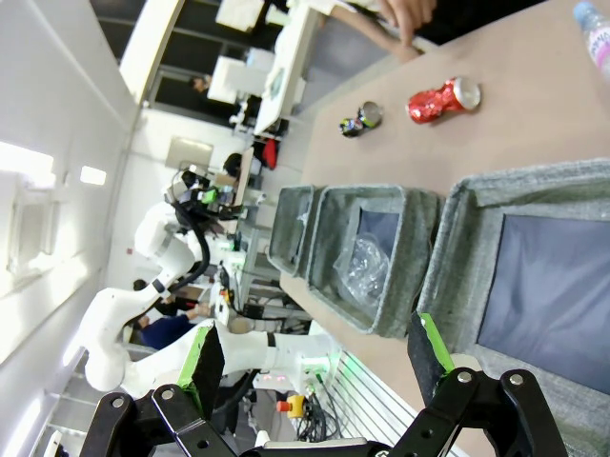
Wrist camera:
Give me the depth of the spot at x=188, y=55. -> About 214.9 in.
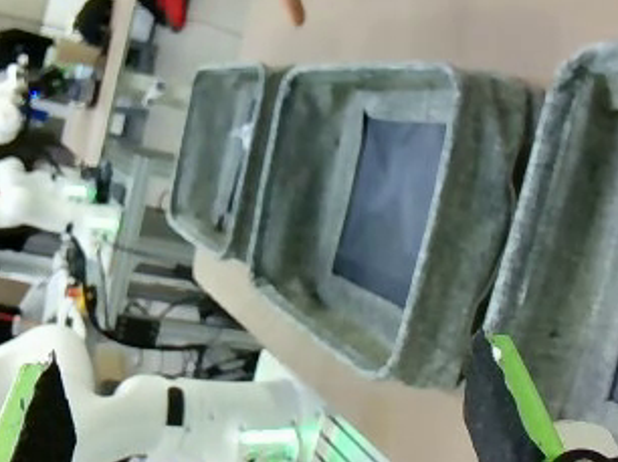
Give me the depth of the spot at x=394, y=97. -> About 25.8 in.
